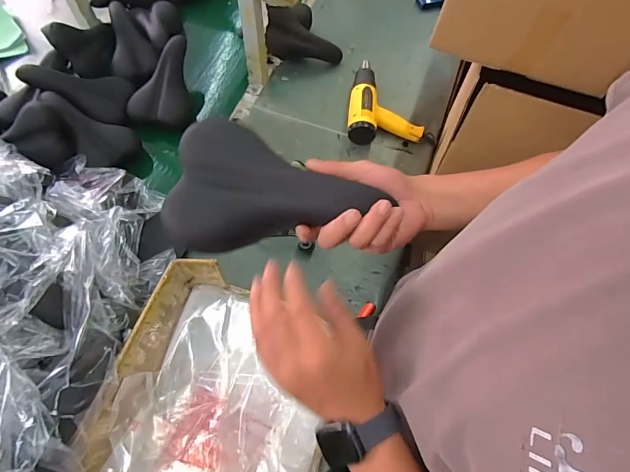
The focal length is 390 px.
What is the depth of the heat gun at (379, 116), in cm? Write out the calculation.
Edge pixels: (362, 61), (434, 143)
Actual size ≈ 28.6 cm
Size in pixels = √((434 − 362)² + (143 − 61)²) = 109 px
Distance = focal length × actual size / size in pixels = 390 × 28.6 / 109 = 102.3 cm
